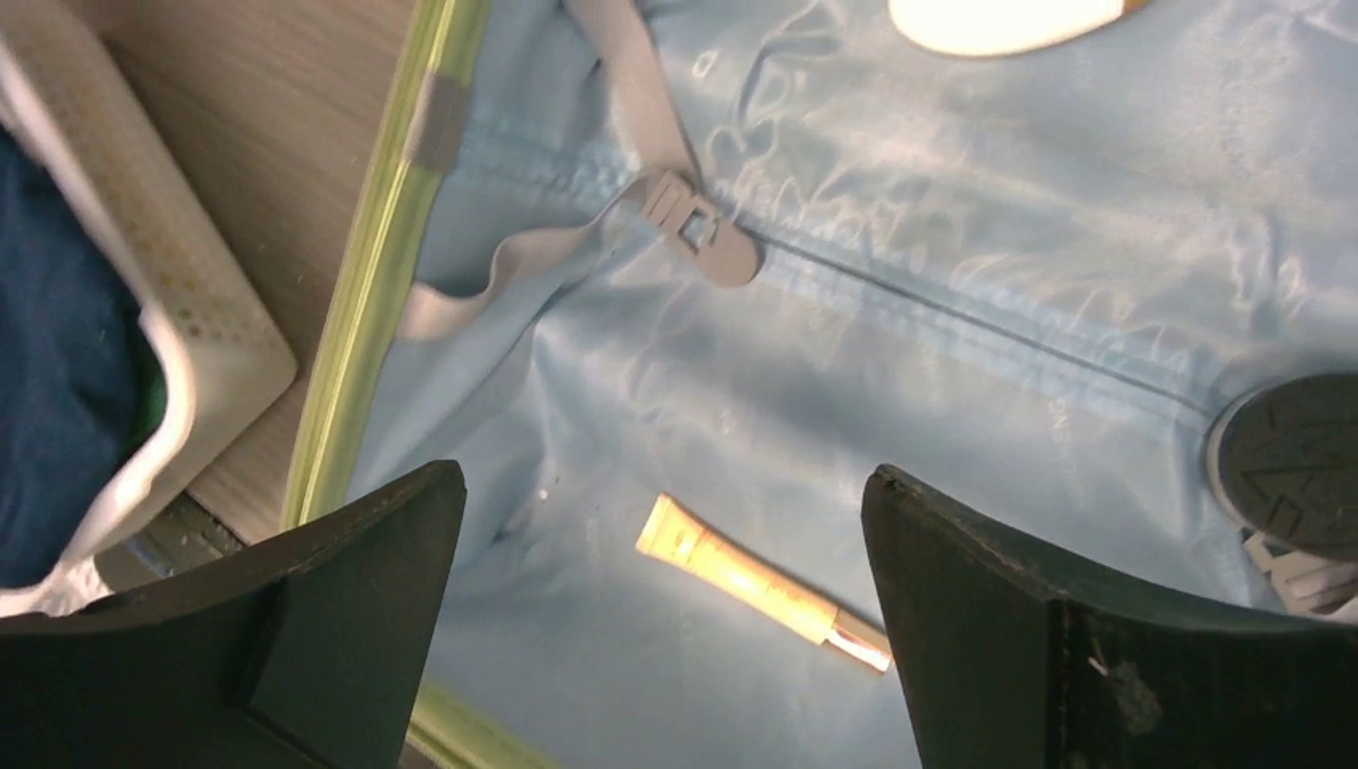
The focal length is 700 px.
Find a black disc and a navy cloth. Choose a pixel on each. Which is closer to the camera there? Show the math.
Black disc: pixel (1285, 441), depth ≈ 23.2 cm
Navy cloth: pixel (68, 305), depth ≈ 28.7 cm
Depths: 23.2 < 28.7
Answer: black disc
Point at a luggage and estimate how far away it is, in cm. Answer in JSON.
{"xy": [955, 268], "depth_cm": 28.3}
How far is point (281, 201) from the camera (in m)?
0.406
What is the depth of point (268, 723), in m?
0.079
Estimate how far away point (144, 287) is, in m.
0.302
